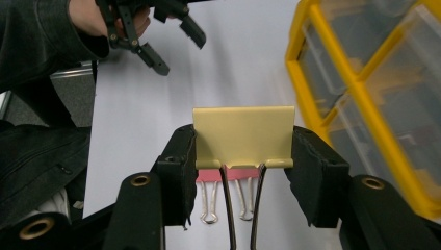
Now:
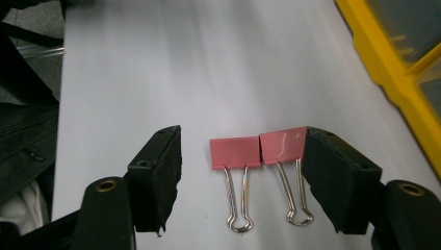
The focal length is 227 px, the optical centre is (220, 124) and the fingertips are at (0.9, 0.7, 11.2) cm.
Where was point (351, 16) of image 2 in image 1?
[294, 82]
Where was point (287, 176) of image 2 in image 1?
[243, 189]
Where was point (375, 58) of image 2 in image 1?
[306, 113]
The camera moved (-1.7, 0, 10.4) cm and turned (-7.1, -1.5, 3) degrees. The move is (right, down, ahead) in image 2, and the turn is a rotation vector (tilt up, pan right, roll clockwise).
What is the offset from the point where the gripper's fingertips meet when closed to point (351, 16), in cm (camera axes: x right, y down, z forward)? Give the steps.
Match in image 1: (294, 82)
Lens distortion: small
Without the rotation = (294, 82) rotated by (7.1, 1.5, -3) degrees = (300, 47)
Disparity in x = 300 - 351 = -51 px
Pixels from centre = 300 - 220 = 80 px
Depth = (focal length * move right - pixels from centre * move ahead) / disparity = (227 * (-1.7) - 80 * 10.4) / (-51) = (-385.9 - 832) / (-51) = -1217.9 / (-51) = 23.9 cm
Right of the camera: about 13.9 cm
Down from the camera: about -11.6 cm
Offset = (right, down, depth) - fingertips = (13.9, -11.6, 23.9) - (0.9, 0.7, 11.2) = (13.0, -12.3, 12.7) cm
Between the fingers? no
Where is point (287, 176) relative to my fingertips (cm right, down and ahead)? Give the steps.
Match in image 1: (243, 189)
Lens distortion: small
Without the rotation = (243, 189) rotated by (7.1, 1.5, -3) degrees = (251, 158)
Disparity in x = 251 - 287 = -36 px
Pixels from centre = 251 - 220 = 31 px
Depth = (focal length * move right - pixels from centre * move ahead) / disparity = (227 * (-1.7) - 31 * 10.4) / (-36) = (-385.9 - 322.4) / (-36) = -708.3 / (-36) = 19.7 cm
Right of the camera = (x - centre x) * depth / focal length = (287 - 220) * 19.7 / 227 = 5.8 cm
Down from the camera = (y - centre y) * depth / focal length = (176 - 124) * 19.7 / 227 = 4.5 cm
Offset = (right, down, depth) - fingertips = (5.8, 4.5, 19.7) - (0.9, 0.7, 11.2) = (4.9, 3.8, 8.5) cm
Between the fingers? no
